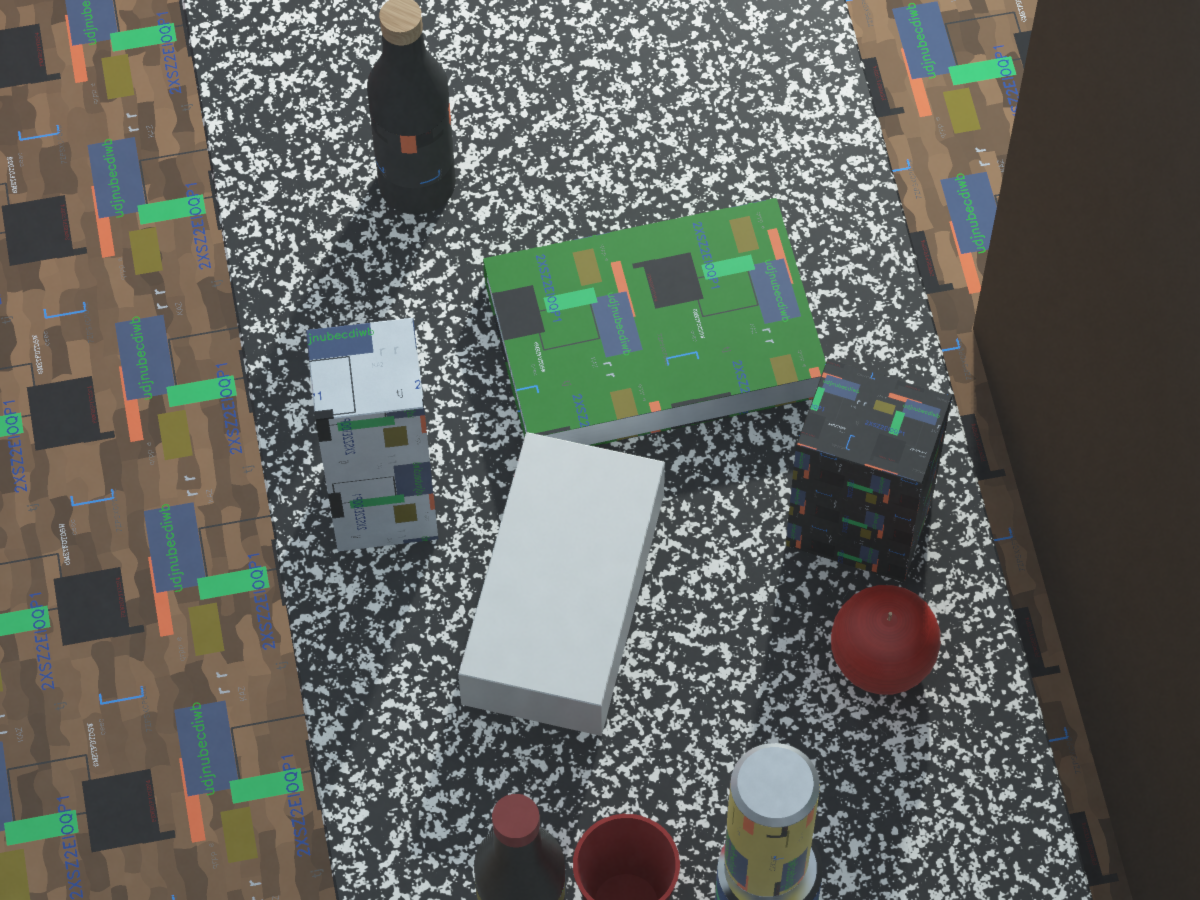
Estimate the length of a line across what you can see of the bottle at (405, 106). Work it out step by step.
True span ≈ 6.0 cm
Endpoints: (369, 110), (449, 103)
Apparent span = sqrt((449 - 369)^2 + (110 - 103)^2) = 80 px
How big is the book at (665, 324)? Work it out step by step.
True span ≈ 23.1 cm
Endpoints: (504, 359), (805, 295)
Apparent span = sqrt((805 - 504)^2 + (359 - 295)^2) = 308 px
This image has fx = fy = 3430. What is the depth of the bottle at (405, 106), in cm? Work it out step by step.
Distance from the camera = focal length * true span / apparent span = 3430 * 6.0 / 80 = 257.2 cm
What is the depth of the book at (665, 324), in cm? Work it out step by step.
Distance from the camera = focal length * true span / apparent span = 3430 * 23.1 / 308 = 257.2 cm
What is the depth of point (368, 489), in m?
2.43
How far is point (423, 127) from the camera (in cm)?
253.3
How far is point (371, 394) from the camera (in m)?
2.33
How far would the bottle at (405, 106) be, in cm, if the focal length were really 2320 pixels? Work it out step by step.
Distance from the camera = focal length * true span / apparent span = 2320 * 6.0 / 80 = 174.0 cm
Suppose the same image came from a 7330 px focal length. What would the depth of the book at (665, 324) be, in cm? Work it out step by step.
Distance from the camera = focal length * true span / apparent span = 7330 * 23.1 / 308 = 549.8 cm
